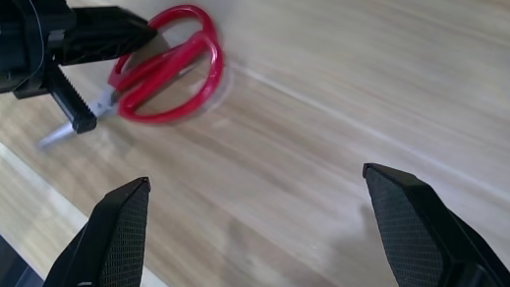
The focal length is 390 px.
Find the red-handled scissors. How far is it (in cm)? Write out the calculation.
Pixel: (136, 86)
Endpoints: (129, 119), (211, 22)
Size in the image = √((211 - 129)² + (119 - 22)²) = 127 px
Real size ≈ 9.2 cm
Distance = focal length × real size / size in the image = 390 × 9.2 / 127 = 28.3 cm
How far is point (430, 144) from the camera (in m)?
0.213
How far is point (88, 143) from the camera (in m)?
0.293
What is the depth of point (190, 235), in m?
0.247
